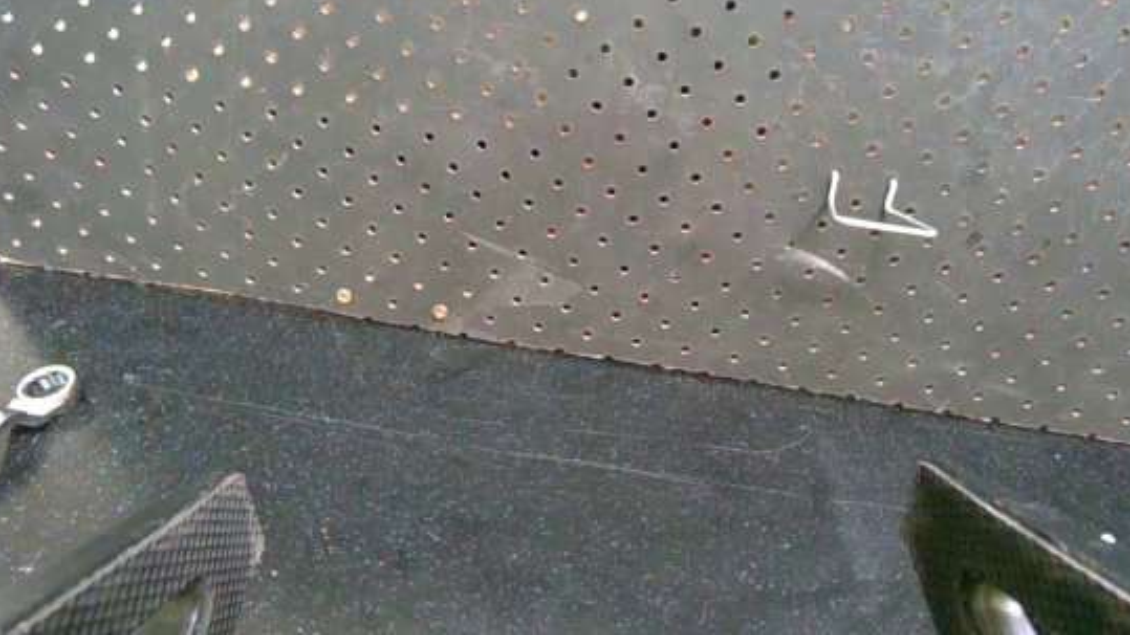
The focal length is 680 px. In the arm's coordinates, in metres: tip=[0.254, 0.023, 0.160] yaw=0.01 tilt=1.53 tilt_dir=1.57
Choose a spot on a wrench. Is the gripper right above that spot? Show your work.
Wrench: at (47, 390)
Going straight down, the gripper lands: below the image
Error right in the image ≈ -0.220 m
Error up in the image ≈ 0.151 m
Image right, in the arm's axes = (cos(yaw), sin(yaw)) = (cos(0.01), sin(0.01)) = (1.000, 0.010)
Image up, in the arm's axes = (-sin(yaw), cos(yaw)) = (-0.010, 1.000)
Move = error right × image right + error up × image up = -0.220 × (1.000, 0.010) + 0.151 × (-0.010, 1.000) = (-0.222, 0.149) m
Target = tip + move = (0.254, 0.023) + (-0.222, 0.149) = (0.032, 0.172) m
Length of the move = √((-0.222)² + 0.149²) = 0.267 m
Lined up (within 0.02 m)? 0.267 ≥ 0.02, so no
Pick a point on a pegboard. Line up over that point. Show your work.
Pegboard: at (443, 107)
Going straight down, the gripper lands: below the image
Error right in the image ≈ -0.071 m
Error up in the image ≈ 0.247 m
Image right, in the arm's axes = (cos(yaw), sin(yaw)) = (cos(0.01), sin(0.01)) = (1.000, 0.010)
Image up, in the arm's axes = (-sin(yaw), cos(yaw)) = (-0.010, 1.000)
Move = error right × image right + error up × image up = -0.071 × (1.000, 0.010) + 0.247 × (-0.010, 1.000) = (-0.073, 0.246) m
Target = tip + move = (0.254, 0.023) + (-0.073, 0.246) = (0.181, 0.269) m
Length of the move = √((-0.073)² + 0.246²) = 0.257 m
Lined up before the move (within 0.02 m)? 0.257 ≥ 0.02, so no
